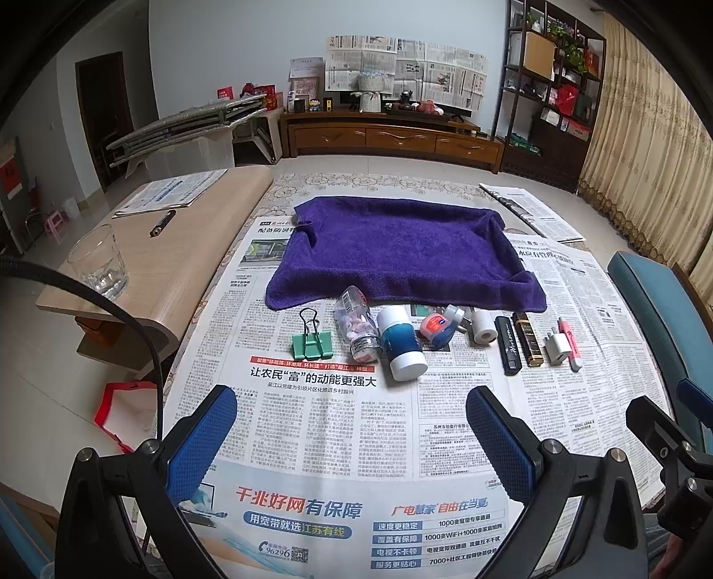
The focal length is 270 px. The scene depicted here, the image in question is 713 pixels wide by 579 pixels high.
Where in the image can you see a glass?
(99, 261)

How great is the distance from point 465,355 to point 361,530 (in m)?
0.211

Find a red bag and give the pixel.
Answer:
(123, 412)

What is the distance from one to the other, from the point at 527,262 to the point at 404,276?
10.62 inches

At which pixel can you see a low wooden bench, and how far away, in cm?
(178, 250), 34.7 cm

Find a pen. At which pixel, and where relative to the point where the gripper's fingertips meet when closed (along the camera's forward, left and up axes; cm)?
(163, 223), offset (25.6, 33.6, 19.0)

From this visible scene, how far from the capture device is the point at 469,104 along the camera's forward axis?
1.610 metres

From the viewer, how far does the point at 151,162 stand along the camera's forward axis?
114.3 centimetres

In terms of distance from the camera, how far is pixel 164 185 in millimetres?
533

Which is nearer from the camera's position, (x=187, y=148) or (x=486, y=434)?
(x=486, y=434)

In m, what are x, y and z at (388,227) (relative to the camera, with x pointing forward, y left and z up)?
(0.446, -0.061, 0.140)

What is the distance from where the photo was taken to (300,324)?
0.315 m

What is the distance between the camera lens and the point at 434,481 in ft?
0.656

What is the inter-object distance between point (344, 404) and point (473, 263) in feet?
0.948

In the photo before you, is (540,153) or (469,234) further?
(540,153)

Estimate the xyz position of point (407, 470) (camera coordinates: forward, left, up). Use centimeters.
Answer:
(20.9, -4.9, -14.1)

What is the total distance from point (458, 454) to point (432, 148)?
2228 millimetres

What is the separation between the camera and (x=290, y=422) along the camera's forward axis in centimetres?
23.7

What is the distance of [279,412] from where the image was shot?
0.244m

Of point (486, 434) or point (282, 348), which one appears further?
point (282, 348)

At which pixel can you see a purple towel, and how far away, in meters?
[397,250], 0.403 meters

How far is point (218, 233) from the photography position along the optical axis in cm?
39.1
